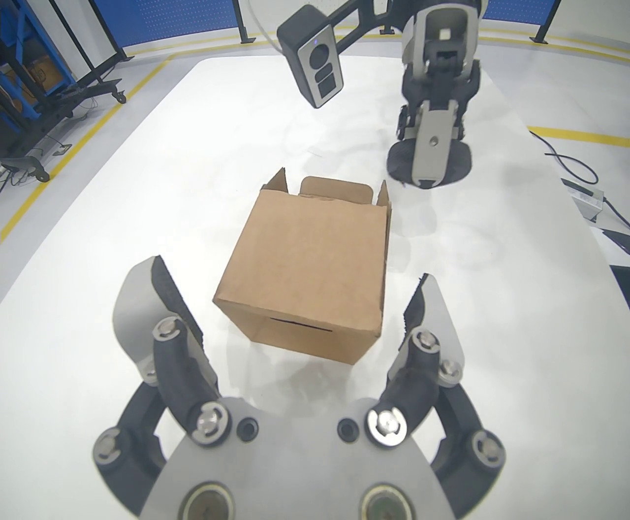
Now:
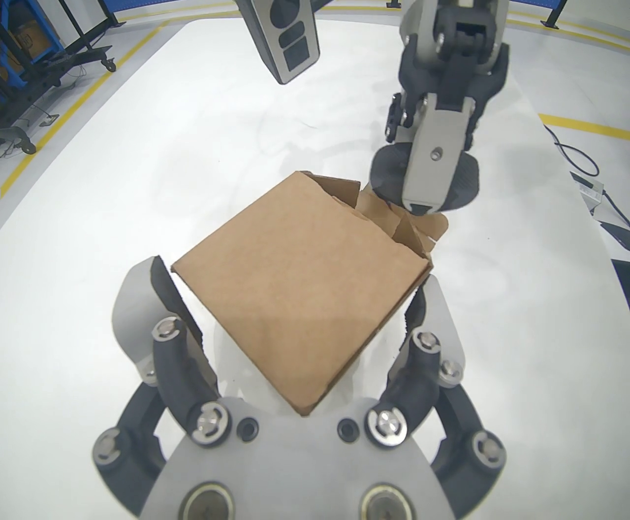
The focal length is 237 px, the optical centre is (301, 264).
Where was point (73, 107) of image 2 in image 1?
[86, 136]
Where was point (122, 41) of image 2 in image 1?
[131, 74]
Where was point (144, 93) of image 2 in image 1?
[167, 125]
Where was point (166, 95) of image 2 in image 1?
[187, 126]
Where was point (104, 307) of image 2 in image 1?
hidden
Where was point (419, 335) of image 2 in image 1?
on the gripper
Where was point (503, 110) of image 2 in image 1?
[498, 127]
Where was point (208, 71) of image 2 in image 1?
[224, 103]
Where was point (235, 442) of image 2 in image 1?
on the gripper
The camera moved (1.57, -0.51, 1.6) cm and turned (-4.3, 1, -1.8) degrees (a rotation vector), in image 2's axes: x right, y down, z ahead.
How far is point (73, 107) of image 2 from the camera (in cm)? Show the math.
In image 1: (86, 136)
Lens distortion: too large to triangulate
Depth ≈ 153.5 cm
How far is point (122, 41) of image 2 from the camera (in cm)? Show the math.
In image 1: (131, 74)
Lens distortion: too large to triangulate
Depth ≈ 206.1 cm
